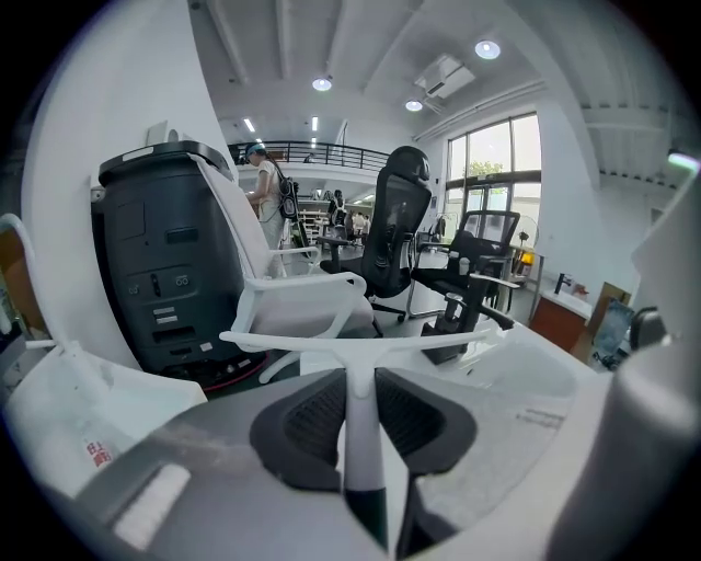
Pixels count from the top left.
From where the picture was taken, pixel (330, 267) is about 40.1 inches away.
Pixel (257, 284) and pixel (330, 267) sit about 26.8 inches from each other.
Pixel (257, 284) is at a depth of 13.8 inches.
